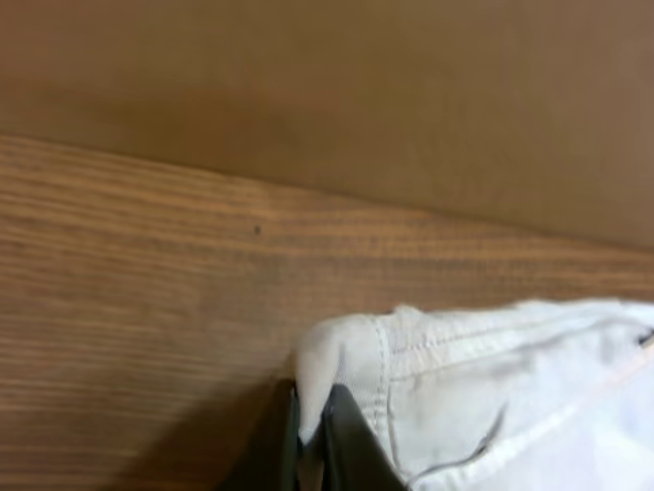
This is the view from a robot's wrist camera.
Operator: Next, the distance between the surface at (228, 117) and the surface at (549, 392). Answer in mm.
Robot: Roughly 211 millimetres
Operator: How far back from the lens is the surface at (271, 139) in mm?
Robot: Roughly 222 millimetres
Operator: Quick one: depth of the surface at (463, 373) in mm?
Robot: Roughly 218 millimetres
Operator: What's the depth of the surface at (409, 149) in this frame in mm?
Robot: Roughly 228 millimetres
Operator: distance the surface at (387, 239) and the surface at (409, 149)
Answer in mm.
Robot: Roughly 49 millimetres
